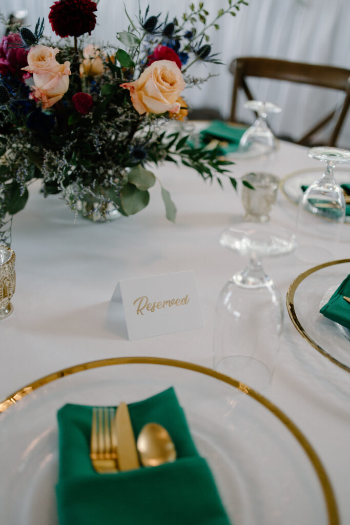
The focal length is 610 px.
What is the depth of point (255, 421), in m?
0.587
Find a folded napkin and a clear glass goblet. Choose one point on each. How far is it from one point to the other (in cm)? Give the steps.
Folded napkin: pixel (222, 136), depth ≈ 135.7 cm
Clear glass goblet: pixel (250, 306), depth ≈ 64.8 cm
Offset in the image plane ≈ 32.7 cm
Depth offset = 135.7 - 64.8 = 70.9 cm
Distance = √(offset in the image plane² + depth offset²) = √(32.7² + 70.9²) = 78.1 cm
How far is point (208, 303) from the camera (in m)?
0.810
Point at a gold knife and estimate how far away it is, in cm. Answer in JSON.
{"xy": [125, 440], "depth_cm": 54.8}
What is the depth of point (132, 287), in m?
0.743
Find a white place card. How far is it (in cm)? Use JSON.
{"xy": [159, 304], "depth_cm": 75.1}
